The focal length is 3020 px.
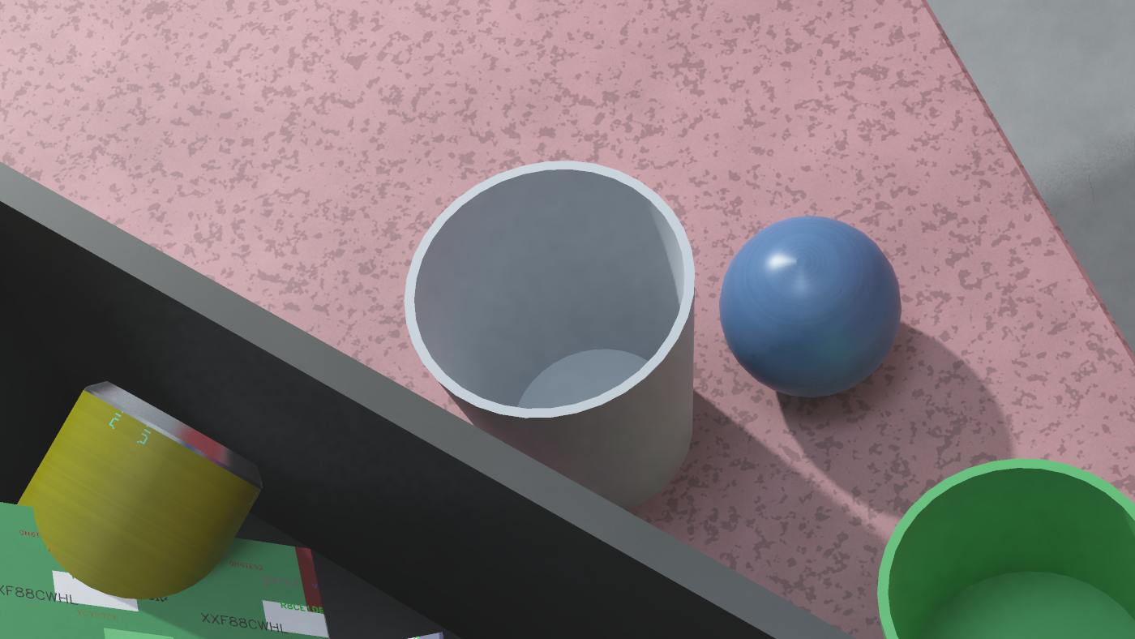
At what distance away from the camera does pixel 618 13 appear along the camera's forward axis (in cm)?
104.3

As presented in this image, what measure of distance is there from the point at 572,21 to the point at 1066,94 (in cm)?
78.4

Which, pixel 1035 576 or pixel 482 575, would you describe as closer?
pixel 482 575

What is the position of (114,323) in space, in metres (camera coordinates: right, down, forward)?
(-0.131, 0.001, 0.874)

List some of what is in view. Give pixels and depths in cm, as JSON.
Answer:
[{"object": "cup", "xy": [564, 322], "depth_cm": 96.3}]

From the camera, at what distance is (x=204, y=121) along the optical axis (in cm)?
105.0

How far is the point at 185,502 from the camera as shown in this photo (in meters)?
0.765

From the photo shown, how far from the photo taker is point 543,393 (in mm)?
971

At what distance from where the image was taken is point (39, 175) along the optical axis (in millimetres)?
1051

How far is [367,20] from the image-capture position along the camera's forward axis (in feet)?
3.475

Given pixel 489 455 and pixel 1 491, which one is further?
pixel 1 491

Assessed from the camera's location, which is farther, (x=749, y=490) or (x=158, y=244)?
(x=158, y=244)

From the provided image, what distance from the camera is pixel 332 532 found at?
0.923 m

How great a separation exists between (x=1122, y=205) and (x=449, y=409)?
83.7 cm

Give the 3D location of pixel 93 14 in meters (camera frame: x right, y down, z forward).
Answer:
(-0.170, -0.109, 1.081)

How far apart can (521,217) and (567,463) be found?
3.04 inches

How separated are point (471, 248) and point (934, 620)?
0.590 feet

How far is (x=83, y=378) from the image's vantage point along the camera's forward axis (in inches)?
37.61
